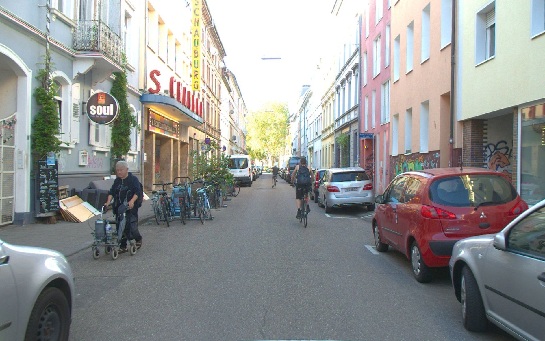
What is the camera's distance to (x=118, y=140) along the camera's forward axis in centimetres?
1741

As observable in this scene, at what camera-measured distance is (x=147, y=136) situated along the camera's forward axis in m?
23.5

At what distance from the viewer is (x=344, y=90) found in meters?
38.2

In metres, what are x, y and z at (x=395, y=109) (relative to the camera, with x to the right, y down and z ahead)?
(5.72, -2.69, 21.57)

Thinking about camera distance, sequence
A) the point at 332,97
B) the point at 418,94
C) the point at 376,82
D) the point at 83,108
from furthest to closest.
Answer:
1. the point at 332,97
2. the point at 376,82
3. the point at 418,94
4. the point at 83,108

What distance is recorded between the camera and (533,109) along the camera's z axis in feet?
36.1

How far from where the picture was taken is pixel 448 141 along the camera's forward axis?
15511 mm

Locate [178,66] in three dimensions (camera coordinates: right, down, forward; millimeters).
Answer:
(-6006, -6316, 29742)

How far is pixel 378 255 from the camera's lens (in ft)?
28.0

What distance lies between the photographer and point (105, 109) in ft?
48.3

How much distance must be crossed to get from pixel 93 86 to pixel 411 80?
40.2 ft

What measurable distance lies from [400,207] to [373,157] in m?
18.7

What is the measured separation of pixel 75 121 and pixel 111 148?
10.2 feet

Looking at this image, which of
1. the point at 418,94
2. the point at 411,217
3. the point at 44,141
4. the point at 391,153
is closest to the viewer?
the point at 411,217

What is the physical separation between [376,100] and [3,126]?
64.4ft

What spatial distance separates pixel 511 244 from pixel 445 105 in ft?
41.5

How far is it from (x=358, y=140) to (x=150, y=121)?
14.4m

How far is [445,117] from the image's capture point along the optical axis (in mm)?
15768

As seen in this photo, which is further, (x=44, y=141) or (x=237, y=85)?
(x=237, y=85)

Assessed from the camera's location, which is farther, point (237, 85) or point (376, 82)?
point (237, 85)

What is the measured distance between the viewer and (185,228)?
12185 mm

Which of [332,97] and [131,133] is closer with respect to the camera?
[131,133]

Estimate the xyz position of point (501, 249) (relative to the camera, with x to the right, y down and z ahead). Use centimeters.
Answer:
(201, 66, 408)
